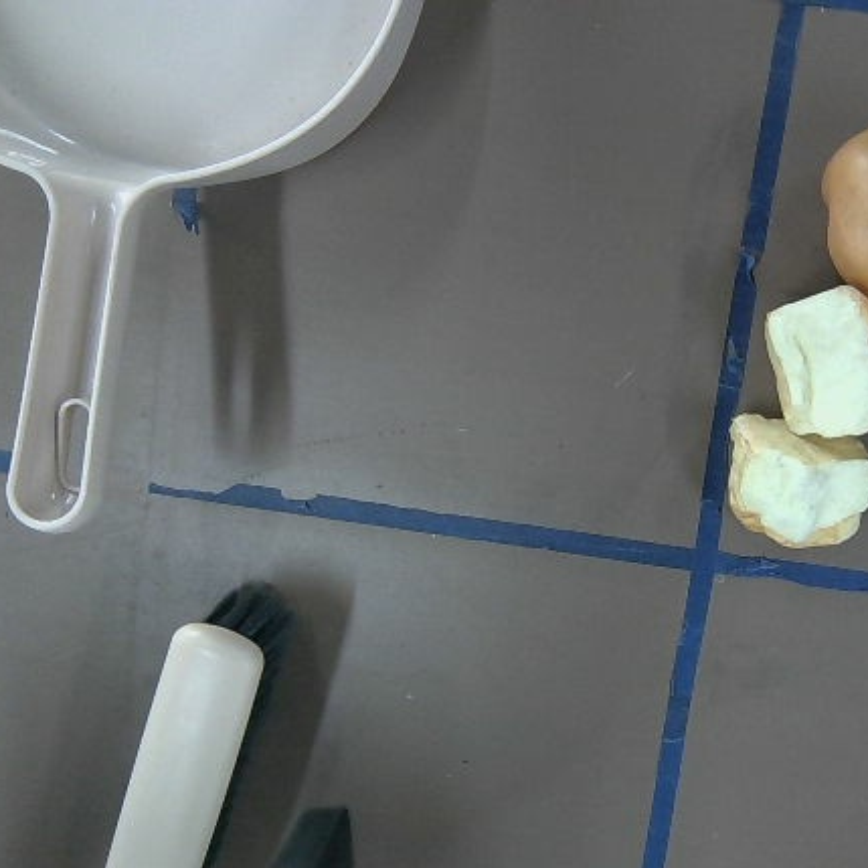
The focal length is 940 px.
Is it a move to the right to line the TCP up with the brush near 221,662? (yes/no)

no

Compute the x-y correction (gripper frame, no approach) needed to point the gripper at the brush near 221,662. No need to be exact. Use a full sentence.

To line the gripper up with the brush near 221,662 in its own frame, it should move 16cm to the left and 4cm down.

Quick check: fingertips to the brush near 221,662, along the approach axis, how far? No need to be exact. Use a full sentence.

In the gripper's forward direction, the gap from the tips to the brush near 221,662 measures 24cm.

